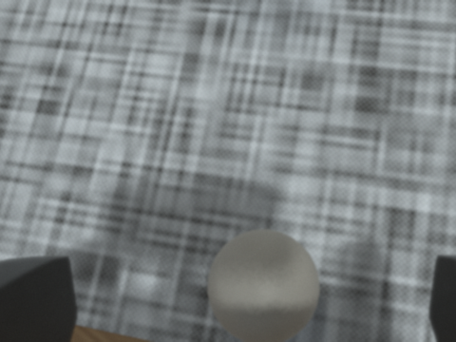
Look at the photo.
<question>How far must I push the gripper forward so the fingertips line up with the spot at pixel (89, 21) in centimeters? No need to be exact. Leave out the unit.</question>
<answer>14</answer>
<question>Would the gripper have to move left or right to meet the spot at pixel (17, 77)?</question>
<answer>left</answer>
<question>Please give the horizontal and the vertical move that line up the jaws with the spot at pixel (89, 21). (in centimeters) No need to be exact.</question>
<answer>left 8; up 6</answer>
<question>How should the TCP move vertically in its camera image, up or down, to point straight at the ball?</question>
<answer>down</answer>
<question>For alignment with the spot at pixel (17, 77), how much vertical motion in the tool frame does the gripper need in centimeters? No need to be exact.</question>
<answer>up 4</answer>
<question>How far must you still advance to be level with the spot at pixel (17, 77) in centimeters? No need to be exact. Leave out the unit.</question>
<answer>13</answer>
